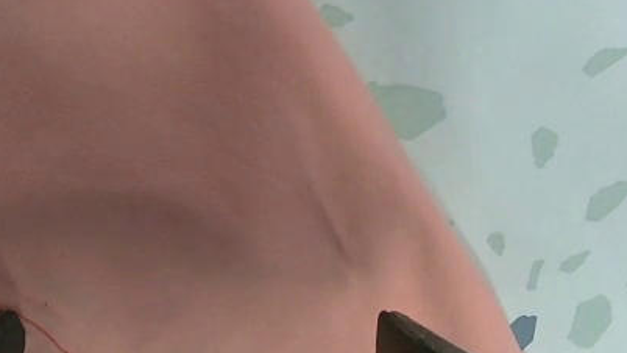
Is my end effector aligned on the pink cloth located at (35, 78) inside 4 centimetres? No.
How far off is the pink cloth from whoever took this picture? 13.5 centimetres.
